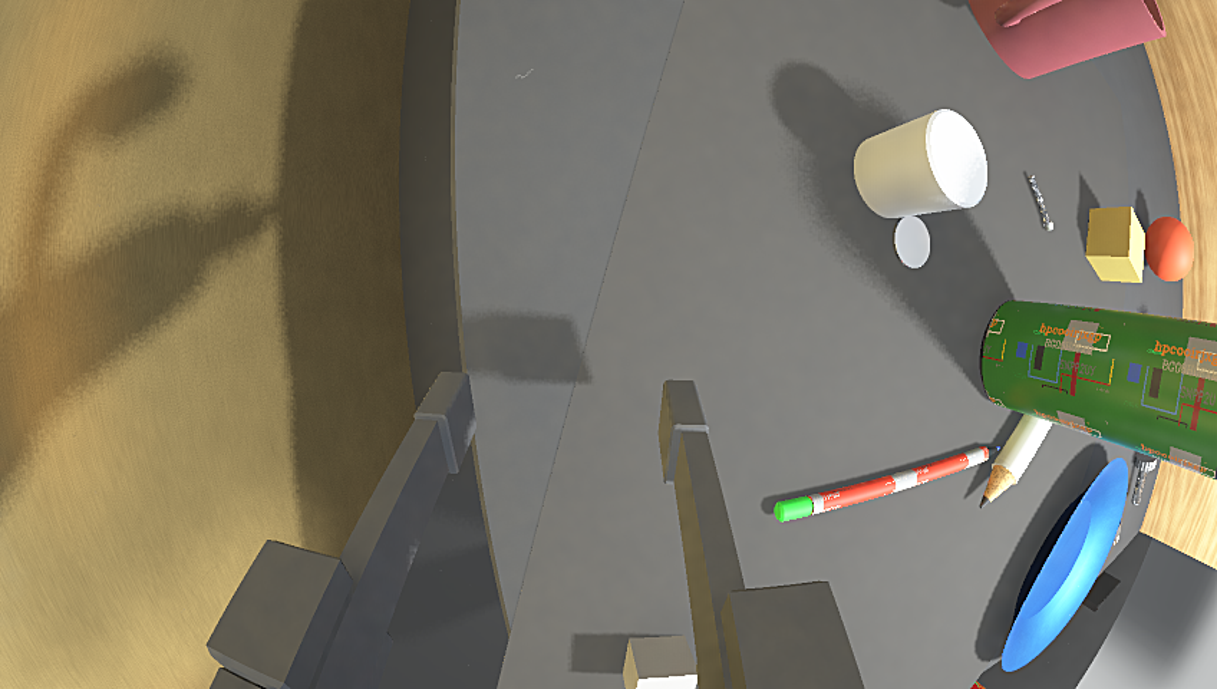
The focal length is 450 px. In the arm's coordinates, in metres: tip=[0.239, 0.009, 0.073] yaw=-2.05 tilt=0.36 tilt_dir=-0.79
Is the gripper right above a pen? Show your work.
Pen: pixel (879, 485)
Spot straight below the gripper: (563, 385)
Gap right in the image: about 0.127 m
Gap up in the image: about -0.042 m
Image right, in the arm's axes = (cos(yaw), sin(yaw)) = (cos(-2.05), sin(-2.05)) = (-0.461, -0.887)
Image up, in the arm's axes = (-sin(yaw), cos(yaw)) = (0.887, -0.461)
Move = gap right * image right + gap up * image up = 0.127 * (-0.461, -0.887) + (-0.042) * (0.887, -0.461) = (-0.096, -0.093) m
Goal = tip + move = (0.239, 0.009) + (-0.096, -0.093) = (0.143, -0.084) m
Length of the move = sqrt((-0.096)^2 + (-0.093)^2) = 0.134 m
Lined up (within 0.02 m)? 0.134 >= 0.02, so no
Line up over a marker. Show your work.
Marker: pixel (1015, 455)
Spot straight below the gripper: (563, 385)
Gap right in the image: about 0.224 m
Gap up in the image: about -0.039 m
Image right, in the arm's axes = (cos(yaw), sin(yaw)) = (cos(-2.05), sin(-2.05)) = (-0.461, -0.887)
Image up, in the arm's axes = (-sin(yaw), cos(yaw)) = (0.887, -0.461)
Move = gap right * image right + gap up * image up = 0.224 * (-0.461, -0.887) + (-0.039) * (0.887, -0.461) = (-0.138, -0.181) m
Goal = tip + move = (0.239, 0.009) + (-0.138, -0.181) = (0.101, -0.172) m
Length of the move = sqrt((-0.138)^2 + (-0.181)^2) = 0.228 m
Already lined up (within 0.02 m)? 0.228 >= 0.02, so no
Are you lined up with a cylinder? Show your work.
Cylinder: pixel (922, 167)
Spot straight below the gripper: (563, 385)
Gap right in the image: about 0.106 m
Gap up in the image: about 0.075 m
Image right, in the arm's axes = (cos(yaw), sin(yaw)) = (cos(-2.05), sin(-2.05)) = (-0.461, -0.887)
Image up, in the arm's axes = (-sin(yaw), cos(yaw)) = (0.887, -0.461)
Move = gap right * image right + gap up * image up = 0.106 * (-0.461, -0.887) + 0.075 * (0.887, -0.461) = (0.018, -0.129) m
Goal = tip + move = (0.239, 0.009) + (0.018, -0.129) = (0.257, -0.120) m
Length of the move = sqrt(0.018^2 + (-0.129)^2) = 0.130 m
Lined up (within 0.02 m)? 0.130 >= 0.02, so no
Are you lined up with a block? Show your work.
Block: pixel (1104, 246)
Spot straight below the gripper: (563, 385)
Gap right in the image: about 0.326 m
Gap up in the image: about 0.082 m
Image right, in the arm's axes = (cos(yaw), sin(yaw)) = (cos(-2.05), sin(-2.05)) = (-0.461, -0.887)
Image up, in the arm's axes = (-sin(yaw), cos(yaw)) = (0.887, -0.461)
Move = gap right * image right + gap up * image up = 0.326 * (-0.461, -0.887) + 0.082 * (0.887, -0.461) = (-0.078, -0.327) m
Goal = tip + move = (0.239, 0.009) + (-0.078, -0.327) = (0.161, -0.318) m
Length of the move = sqrt((-0.078)^2 + (-0.327)^2) = 0.336 m
Lined up (within 0.02 m)? 0.336 >= 0.02, so no
